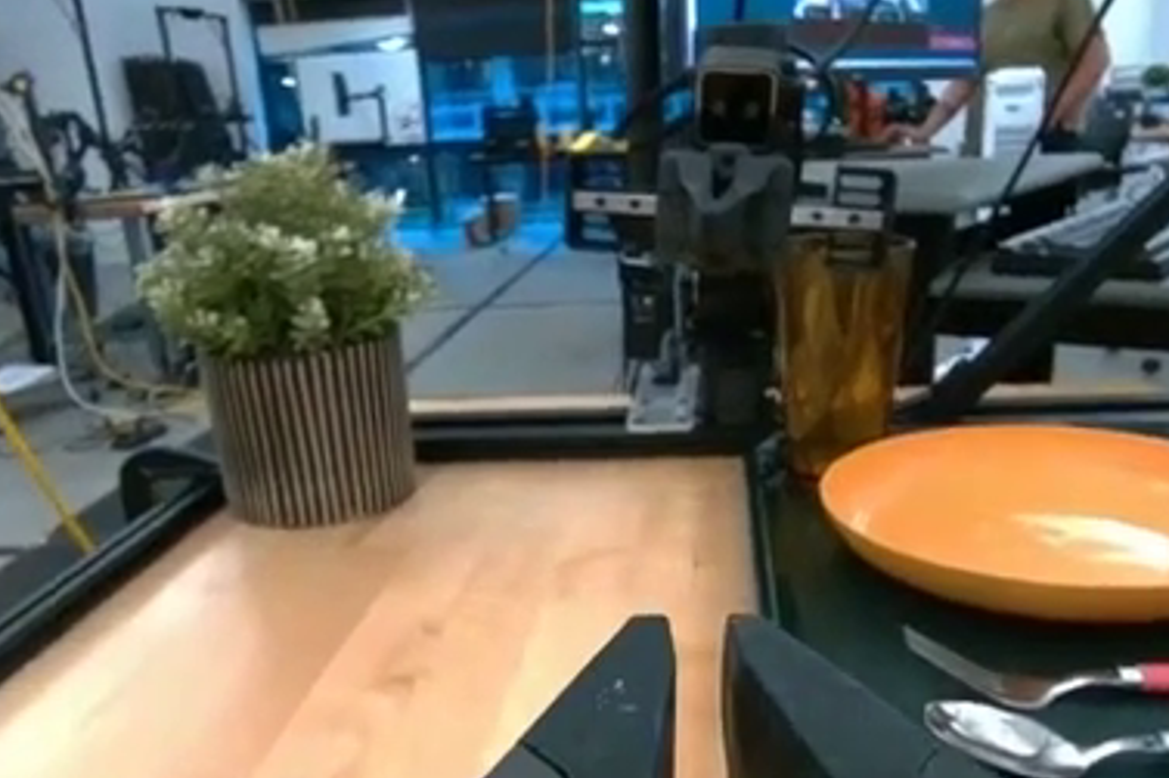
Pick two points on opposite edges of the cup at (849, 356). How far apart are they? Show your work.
Physical span: about 7.9 cm
Edge pixels: (776, 356), (900, 356)
Span in pixels = 900 - 776 = 124 px
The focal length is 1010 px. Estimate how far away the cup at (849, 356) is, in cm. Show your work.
Depth = focal length * physical span / span in pixels = 1010 * 7.9 / 124 = 64.3 cm
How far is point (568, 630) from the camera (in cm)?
50.9
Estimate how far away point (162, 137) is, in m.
4.79
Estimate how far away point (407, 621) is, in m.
0.53
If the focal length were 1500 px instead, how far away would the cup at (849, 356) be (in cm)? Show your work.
Depth = focal length * physical span / span in pixels = 1500 * 7.9 / 124 = 95.6 cm
